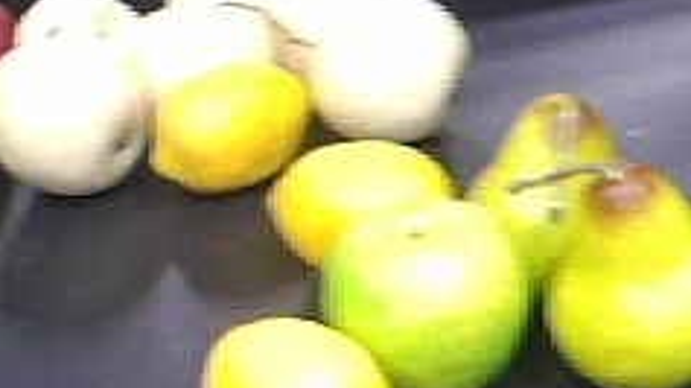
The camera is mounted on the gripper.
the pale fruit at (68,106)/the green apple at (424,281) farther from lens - The pale fruit
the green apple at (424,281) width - 82 mm
